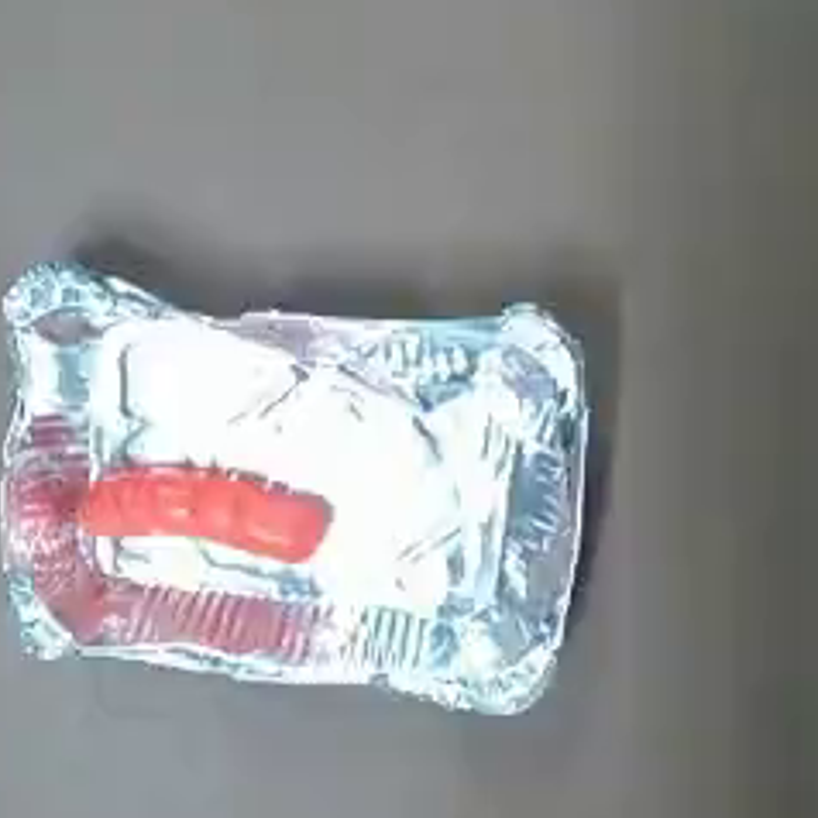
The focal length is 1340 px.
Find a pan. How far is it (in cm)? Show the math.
Location: (445, 510)
Endpoints: (4, 466), (583, 515)
Size in the image = √((583 − 4)² + (515 − 466)²) = 581 px
True size ≈ 22.7 cm
Distance from the camera = focal length × true size / size in the image = 1340 × 22.7 / 581 = 52.4 cm
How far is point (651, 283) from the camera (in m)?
0.54
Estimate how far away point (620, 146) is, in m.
0.53
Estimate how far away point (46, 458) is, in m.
0.53
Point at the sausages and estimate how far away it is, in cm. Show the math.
Location: (204, 510)
Endpoints: (85, 491), (327, 526)
Size in the image = √((327 − 85)² + (526 − 491)²) = 245 px
True size ≈ 10.0 cm
Distance from the camera = focal length × true size / size in the image = 1340 × 10.0 / 245 = 54.7 cm
